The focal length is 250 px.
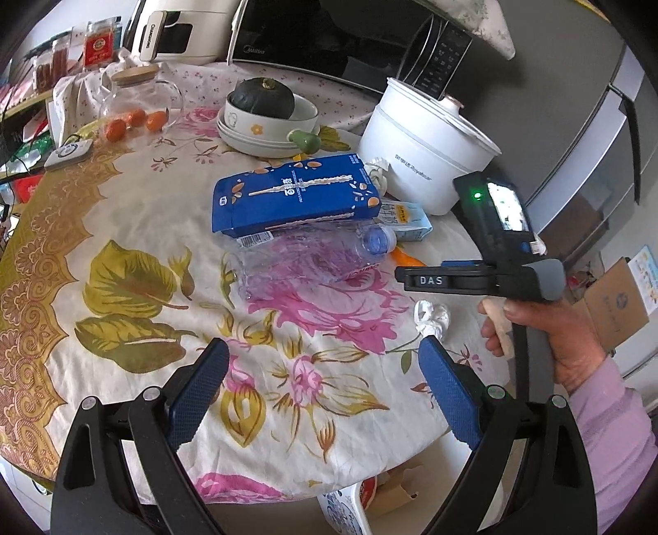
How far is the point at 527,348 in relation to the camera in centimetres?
15.3

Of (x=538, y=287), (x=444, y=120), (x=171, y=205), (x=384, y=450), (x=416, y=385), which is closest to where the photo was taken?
(x=538, y=287)

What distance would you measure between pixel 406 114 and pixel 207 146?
12.47 inches

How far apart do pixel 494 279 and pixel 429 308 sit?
0.292 ft

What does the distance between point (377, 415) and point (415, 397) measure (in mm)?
48

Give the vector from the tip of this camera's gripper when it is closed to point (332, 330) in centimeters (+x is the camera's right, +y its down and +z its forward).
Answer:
(0.8, 2.0, 10.6)

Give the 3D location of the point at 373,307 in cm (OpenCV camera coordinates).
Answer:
(5.4, 3.8, 26.9)

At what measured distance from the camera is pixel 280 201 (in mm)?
262

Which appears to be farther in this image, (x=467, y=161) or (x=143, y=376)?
(x=467, y=161)

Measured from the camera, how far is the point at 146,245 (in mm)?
217

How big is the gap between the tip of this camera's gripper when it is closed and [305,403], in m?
0.094

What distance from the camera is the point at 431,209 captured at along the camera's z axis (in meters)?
0.406

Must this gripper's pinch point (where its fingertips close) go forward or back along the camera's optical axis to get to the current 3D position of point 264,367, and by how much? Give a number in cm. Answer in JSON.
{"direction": "forward", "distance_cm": 6.7}

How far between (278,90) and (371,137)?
0.174 m

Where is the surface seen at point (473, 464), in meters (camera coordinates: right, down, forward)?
(0.038, 0.049, 0.042)

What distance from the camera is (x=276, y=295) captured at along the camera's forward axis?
24.1 centimetres

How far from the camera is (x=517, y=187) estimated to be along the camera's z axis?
1.447 feet

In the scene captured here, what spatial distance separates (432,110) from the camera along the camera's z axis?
11.00 inches

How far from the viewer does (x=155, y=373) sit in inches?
6.22

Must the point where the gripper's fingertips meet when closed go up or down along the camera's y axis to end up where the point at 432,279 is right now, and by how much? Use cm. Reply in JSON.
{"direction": "up", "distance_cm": 2.9}

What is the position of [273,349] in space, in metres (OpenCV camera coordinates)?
(-0.044, 0.066, 0.209)

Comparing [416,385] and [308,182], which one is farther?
[308,182]

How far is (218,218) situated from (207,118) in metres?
0.307

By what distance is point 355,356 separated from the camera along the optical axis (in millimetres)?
228

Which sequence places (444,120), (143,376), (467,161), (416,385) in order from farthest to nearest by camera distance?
(467,161), (444,120), (416,385), (143,376)

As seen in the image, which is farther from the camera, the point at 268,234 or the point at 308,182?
the point at 308,182

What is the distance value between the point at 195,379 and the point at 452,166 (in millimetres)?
405
